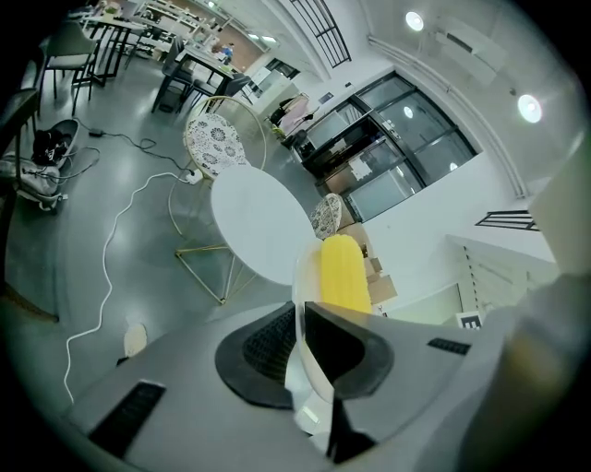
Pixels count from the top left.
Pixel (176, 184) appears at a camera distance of 0.83 metres.
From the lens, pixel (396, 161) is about 3.00 metres away.
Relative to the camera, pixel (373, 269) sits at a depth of 2.38 metres.
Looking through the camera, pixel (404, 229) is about 2.87 metres away.
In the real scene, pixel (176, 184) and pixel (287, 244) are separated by 1.04 metres, point to point.
